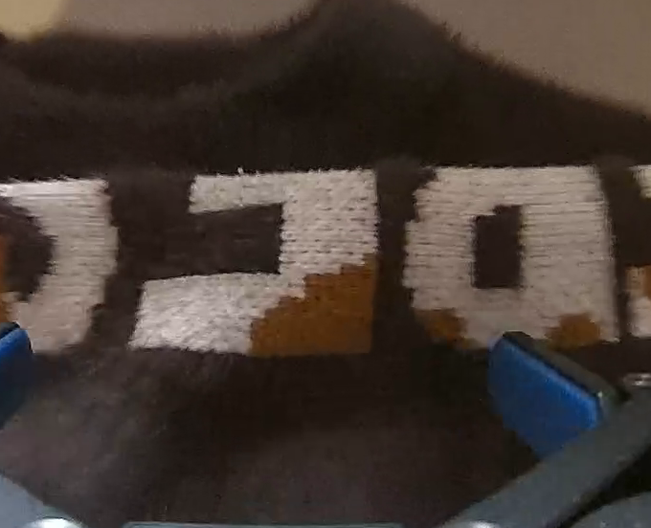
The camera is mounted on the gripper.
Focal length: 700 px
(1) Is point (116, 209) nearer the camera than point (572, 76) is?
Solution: Yep
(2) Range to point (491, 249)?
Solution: 17.4 cm
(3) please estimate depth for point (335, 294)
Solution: 17.2 cm
